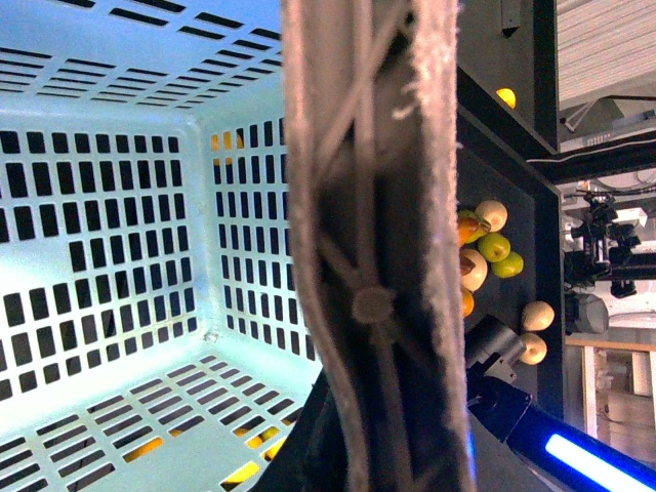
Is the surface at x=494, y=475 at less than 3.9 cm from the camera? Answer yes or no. No.
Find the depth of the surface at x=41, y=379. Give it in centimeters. About 27.0 cm.
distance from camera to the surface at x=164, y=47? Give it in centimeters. About 18.7 cm.
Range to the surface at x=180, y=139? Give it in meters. About 0.313 m from the camera.
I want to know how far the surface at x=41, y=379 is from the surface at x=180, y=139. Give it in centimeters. That's roughly 19.3 cm.
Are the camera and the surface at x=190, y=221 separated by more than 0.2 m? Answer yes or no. Yes.
